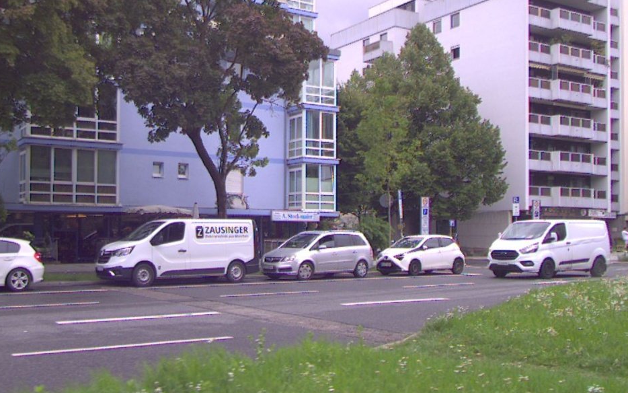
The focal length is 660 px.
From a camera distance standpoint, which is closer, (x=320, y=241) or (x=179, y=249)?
(x=179, y=249)

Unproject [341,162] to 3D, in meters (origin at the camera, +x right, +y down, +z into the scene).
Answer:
(1.50, -1.86, 38.96)

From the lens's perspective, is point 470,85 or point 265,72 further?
point 470,85

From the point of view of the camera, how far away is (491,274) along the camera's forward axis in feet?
73.4

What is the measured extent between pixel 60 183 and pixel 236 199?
29.4ft

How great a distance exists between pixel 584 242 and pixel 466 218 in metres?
35.5

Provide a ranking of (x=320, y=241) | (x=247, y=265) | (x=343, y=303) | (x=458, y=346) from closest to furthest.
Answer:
(x=458, y=346) → (x=343, y=303) → (x=247, y=265) → (x=320, y=241)

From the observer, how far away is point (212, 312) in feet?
36.8

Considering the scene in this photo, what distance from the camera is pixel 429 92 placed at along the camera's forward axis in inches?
2018

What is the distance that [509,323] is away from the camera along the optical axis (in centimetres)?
873

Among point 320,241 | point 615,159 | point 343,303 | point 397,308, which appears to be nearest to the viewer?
point 397,308

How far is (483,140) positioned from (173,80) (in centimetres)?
3577

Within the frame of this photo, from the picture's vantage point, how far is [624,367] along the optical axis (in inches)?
271

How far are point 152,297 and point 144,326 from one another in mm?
4362

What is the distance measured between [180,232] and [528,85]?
43911 mm

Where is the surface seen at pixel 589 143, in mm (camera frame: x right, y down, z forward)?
(24022, -4522, 63254)

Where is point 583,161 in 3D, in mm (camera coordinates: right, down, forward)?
(22176, -2718, 59561)

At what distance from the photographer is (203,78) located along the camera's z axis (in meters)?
21.8

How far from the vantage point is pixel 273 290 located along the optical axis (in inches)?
625

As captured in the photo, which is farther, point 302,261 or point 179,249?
point 302,261

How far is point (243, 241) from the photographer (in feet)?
67.9

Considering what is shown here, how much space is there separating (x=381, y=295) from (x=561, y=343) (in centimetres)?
714

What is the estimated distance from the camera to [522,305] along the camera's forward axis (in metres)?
10.7
